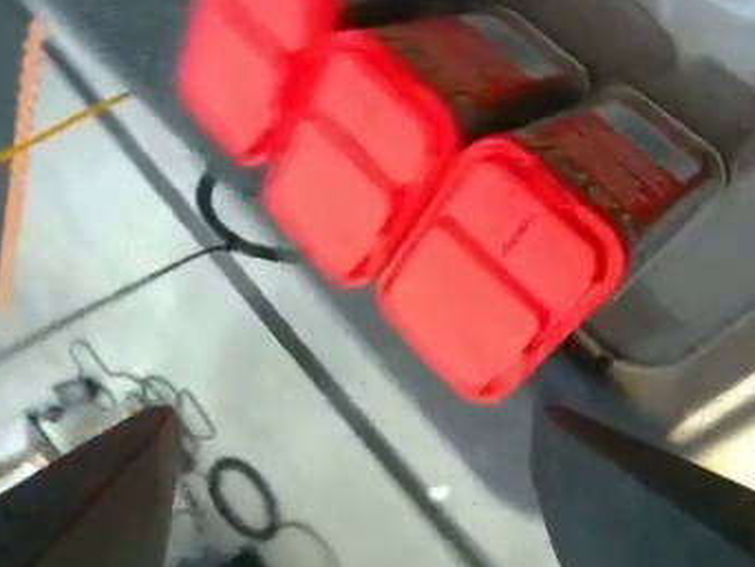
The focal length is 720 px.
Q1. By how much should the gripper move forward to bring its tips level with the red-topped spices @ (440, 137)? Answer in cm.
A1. 8.2 cm

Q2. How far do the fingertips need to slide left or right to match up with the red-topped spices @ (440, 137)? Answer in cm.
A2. Right by 2.3 cm

